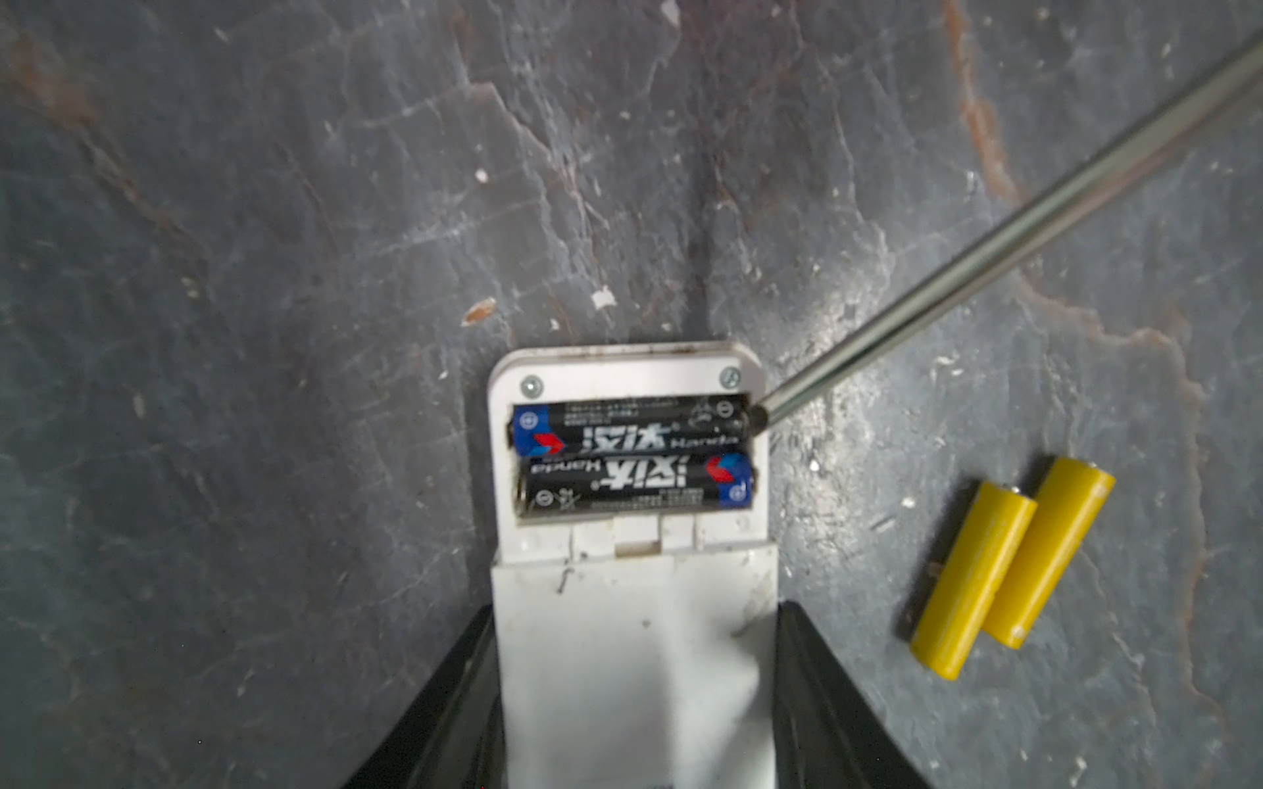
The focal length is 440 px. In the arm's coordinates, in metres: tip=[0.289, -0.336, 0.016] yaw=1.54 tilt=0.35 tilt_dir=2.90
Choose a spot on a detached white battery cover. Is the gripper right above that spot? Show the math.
Detached white battery cover: pixel (638, 598)
Spot straight below the gripper: (635, 637)
Gap right in the picture ≈ 0.000 m
Gap up in the picture ≈ 0.014 m
Picture right, in the arm's axes = (cos(yaw), sin(yaw)) = (cos(1.54), sin(1.54)) = (0.031, 1.000)
Picture up, in the arm's axes = (-sin(yaw), cos(yaw)) = (-1.000, 0.031)
Move = gap right × picture right + gap up × picture up = 0.000 × (0.031, 1.000) + 0.014 × (-1.000, 0.031) = (-0.014, 0.000) m
Target = tip + move = (0.289, -0.336) + (-0.014, 0.000) = (0.275, -0.336) m
Distance to move = √((-0.014)² + 0.000²) = 0.014 m
Lined up (within 0.02 m)? 0.014 < 0.02, so yes
